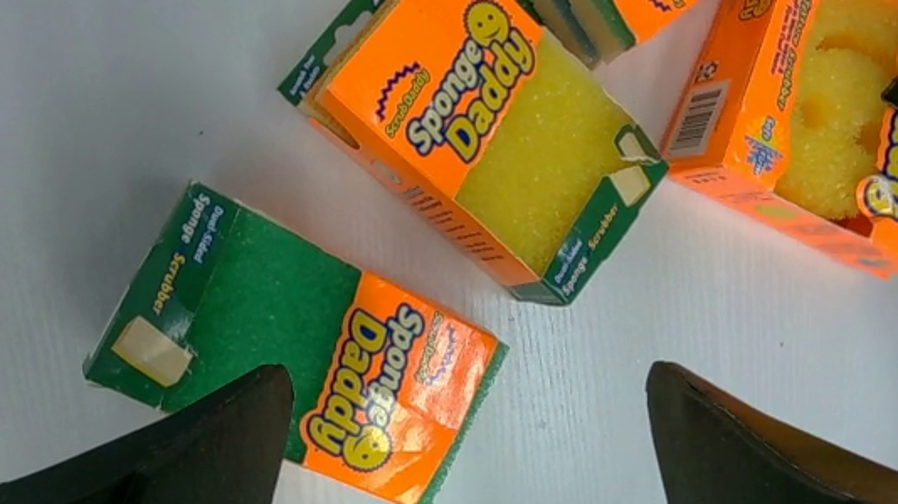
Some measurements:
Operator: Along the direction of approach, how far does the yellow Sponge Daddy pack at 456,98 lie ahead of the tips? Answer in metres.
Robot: I'd say 0.113 metres.
